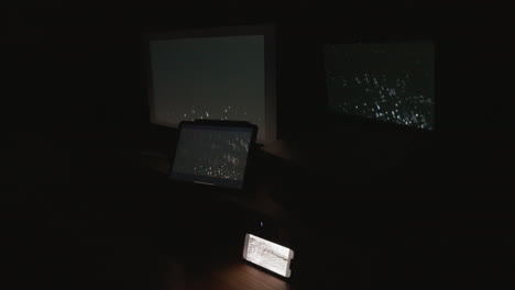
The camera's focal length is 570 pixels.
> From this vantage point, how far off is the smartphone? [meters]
Around 1.54m
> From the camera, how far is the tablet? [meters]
Around 1.52m
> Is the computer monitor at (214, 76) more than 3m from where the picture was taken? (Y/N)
N
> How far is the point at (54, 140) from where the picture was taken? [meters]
Around 2.02m
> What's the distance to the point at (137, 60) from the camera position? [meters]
Around 2.07m
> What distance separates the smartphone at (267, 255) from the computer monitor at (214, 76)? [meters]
Around 0.58m
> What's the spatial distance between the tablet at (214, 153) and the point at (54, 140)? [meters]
Around 0.78m
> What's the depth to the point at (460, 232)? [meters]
Around 1.20m
